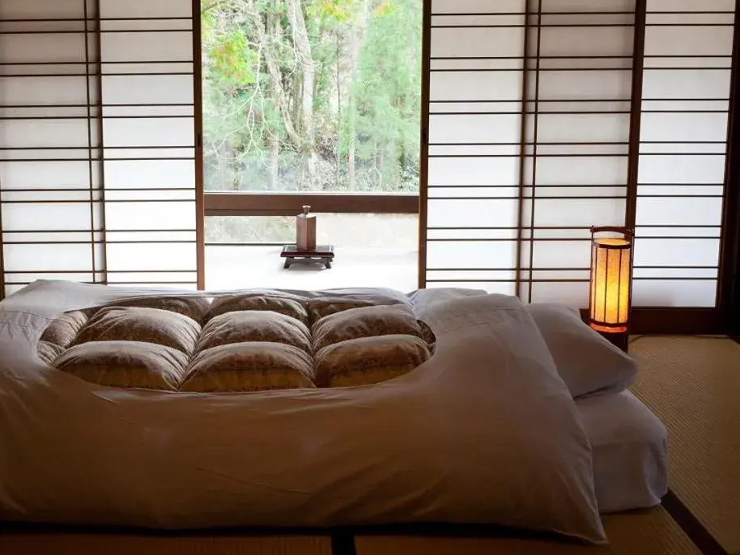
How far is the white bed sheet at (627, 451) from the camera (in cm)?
266.8
